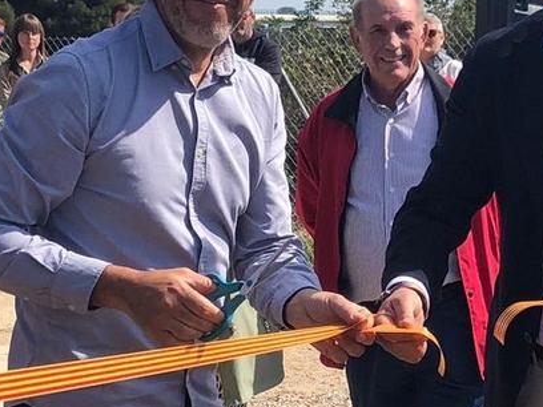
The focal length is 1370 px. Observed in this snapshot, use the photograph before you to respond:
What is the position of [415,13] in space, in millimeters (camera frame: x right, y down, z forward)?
(526, -689, 5004)

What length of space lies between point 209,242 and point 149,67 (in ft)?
1.36

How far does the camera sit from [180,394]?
3.00 m

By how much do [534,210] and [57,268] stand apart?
42.9 inches

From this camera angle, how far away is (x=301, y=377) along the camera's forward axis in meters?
8.53

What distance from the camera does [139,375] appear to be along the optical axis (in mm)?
2784

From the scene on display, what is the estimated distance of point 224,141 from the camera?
3.16 metres

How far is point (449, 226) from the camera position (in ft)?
11.0

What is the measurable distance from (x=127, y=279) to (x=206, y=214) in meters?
0.43

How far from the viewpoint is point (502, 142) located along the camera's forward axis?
10.5 ft

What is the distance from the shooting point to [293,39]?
12.8 metres

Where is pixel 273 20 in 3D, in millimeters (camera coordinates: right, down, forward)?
(23, -1735, 13111)

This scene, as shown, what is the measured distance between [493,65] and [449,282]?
155 centimetres

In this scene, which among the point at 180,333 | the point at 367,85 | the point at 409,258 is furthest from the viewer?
the point at 367,85

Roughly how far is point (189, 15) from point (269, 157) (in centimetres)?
45

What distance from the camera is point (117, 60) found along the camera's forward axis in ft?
9.98

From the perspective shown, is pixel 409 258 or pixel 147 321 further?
pixel 409 258

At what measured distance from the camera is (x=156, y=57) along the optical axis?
3058mm

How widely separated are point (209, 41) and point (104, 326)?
672mm

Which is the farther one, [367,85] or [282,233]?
[367,85]

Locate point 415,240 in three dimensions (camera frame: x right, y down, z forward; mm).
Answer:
(351, 89, 3312)

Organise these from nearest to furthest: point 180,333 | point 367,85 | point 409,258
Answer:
point 180,333
point 409,258
point 367,85

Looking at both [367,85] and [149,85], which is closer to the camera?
[149,85]
